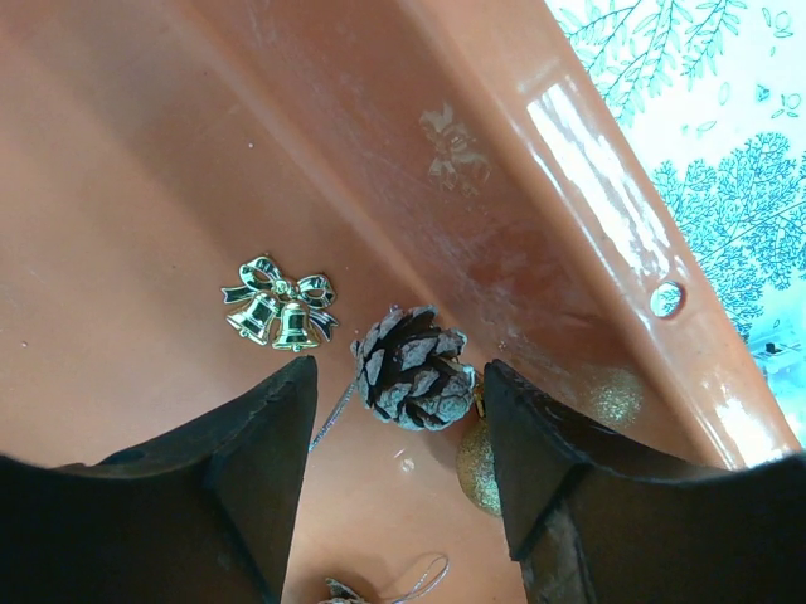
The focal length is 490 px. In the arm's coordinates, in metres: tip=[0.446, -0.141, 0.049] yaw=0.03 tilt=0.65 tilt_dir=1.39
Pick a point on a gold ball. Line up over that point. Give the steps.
Gold ball: pixel (474, 458)
Where the gripper would land: (398, 370)
Error right in the picture ≈ 0.029 m
Error up in the picture ≈ -0.039 m
Picture right, in the arm's axes = (cos(yaw), sin(yaw)) = (cos(0.03), sin(0.03)) = (1.000, 0.030)
Picture up, in the arm's axes = (-sin(yaw), cos(yaw)) = (-0.030, 1.000)
Move = error right × picture right + error up × picture up = 0.029 × (1.000, 0.030) + (-0.039) × (-0.030, 1.000) = (0.030, -0.038) m
New position = tip + move = (0.446, -0.141) + (0.030, -0.038) = (0.476, -0.179) m
Distance to move = √(0.030² + (-0.038)²) = 0.048 m
Lined up already (within 0.02 m)? 0.048 ≥ 0.02, so no
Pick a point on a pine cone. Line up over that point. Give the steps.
Pine cone: pixel (412, 383)
Where the gripper would land: (398, 370)
Error right in the picture ≈ 0.004 m
Error up in the picture ≈ -0.002 m
Picture right, in the arm's axes = (cos(yaw), sin(yaw)) = (cos(0.03), sin(0.03)) = (1.000, 0.030)
Picture up, in the arm's axes = (-sin(yaw), cos(yaw)) = (-0.030, 1.000)
Move = error right × picture right + error up × picture up = 0.004 × (1.000, 0.030) + (-0.002) × (-0.030, 1.000) = (0.004, -0.002) m
New position = tip + move = (0.446, -0.141) + (0.004, -0.002) = (0.450, -0.143) m
Distance to move = √(0.004² + (-0.002)²) = 0.004 m
Lined up already (within 0.02 m)? 0.004 < 0.02, so yes
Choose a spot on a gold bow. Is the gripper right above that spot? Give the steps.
Gold bow: pixel (311, 290)
Where the gripper would land: (398, 370)
Error right in the picture ≈ -0.025 m
Error up in the picture ≈ 0.020 m
Picture right, in the arm's axes = (cos(yaw), sin(yaw)) = (cos(0.03), sin(0.03)) = (1.000, 0.030)
Picture up, in the arm's axes = (-sin(yaw), cos(yaw)) = (-0.030, 1.000)
Move = error right × picture right + error up × picture up = -0.025 × (1.000, 0.030) + 0.020 × (-0.030, 1.000) = (-0.026, 0.019) m
New position = tip + move = (0.446, -0.141) + (-0.026, 0.019) = (0.420, -0.122) m
Distance to move = √((-0.026)² + 0.019²) = 0.032 m
Lined up (within 0.02 m)? 0.032 ≥ 0.02, so no
